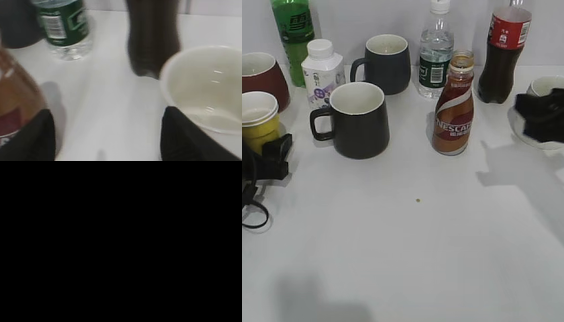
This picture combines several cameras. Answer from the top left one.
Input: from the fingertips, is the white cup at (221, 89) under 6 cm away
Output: No.
